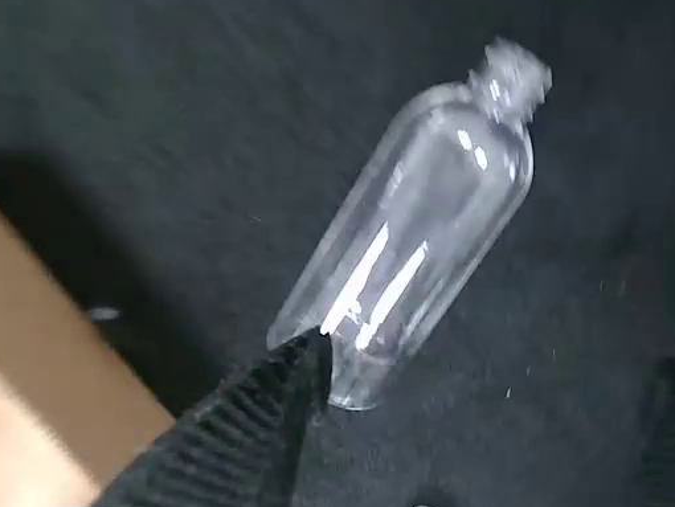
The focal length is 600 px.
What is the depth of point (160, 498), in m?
0.084
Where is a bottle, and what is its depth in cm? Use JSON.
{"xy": [445, 180], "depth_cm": 18.7}
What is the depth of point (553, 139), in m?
0.180
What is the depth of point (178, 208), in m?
0.207
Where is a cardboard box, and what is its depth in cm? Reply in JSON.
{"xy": [60, 414], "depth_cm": 18.2}
